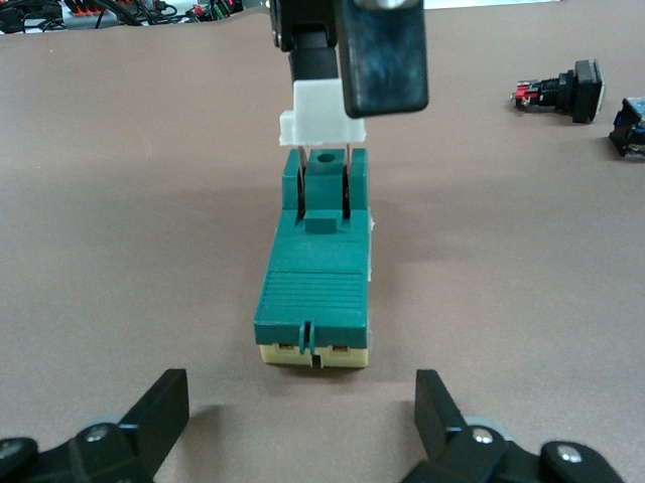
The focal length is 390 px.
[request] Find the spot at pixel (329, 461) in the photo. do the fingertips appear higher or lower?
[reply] Higher.
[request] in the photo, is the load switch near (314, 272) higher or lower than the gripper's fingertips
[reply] Higher.
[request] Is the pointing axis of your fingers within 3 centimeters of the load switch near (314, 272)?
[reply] No.
